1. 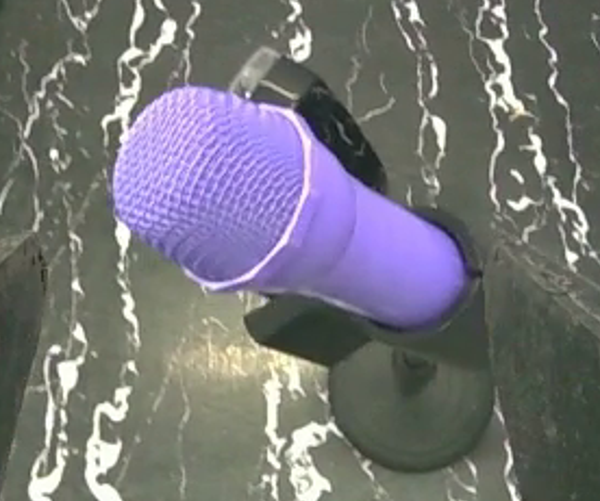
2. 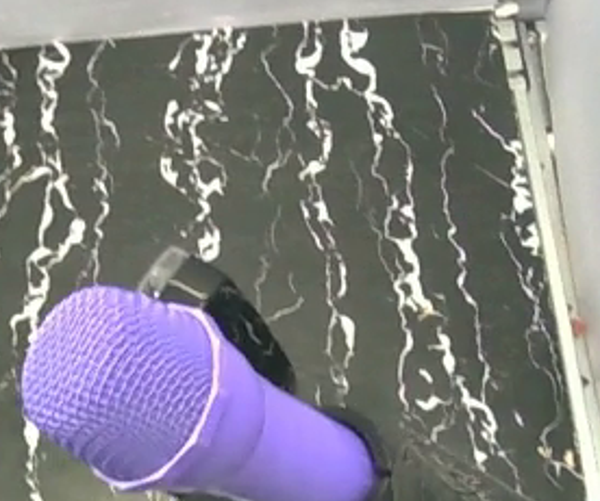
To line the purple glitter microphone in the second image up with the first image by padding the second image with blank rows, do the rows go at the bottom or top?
bottom
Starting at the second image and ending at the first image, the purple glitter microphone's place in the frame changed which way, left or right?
right
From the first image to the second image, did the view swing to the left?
no
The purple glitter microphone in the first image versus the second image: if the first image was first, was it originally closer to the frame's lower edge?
no
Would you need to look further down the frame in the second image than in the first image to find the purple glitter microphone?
yes
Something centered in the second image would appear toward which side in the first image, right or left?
right
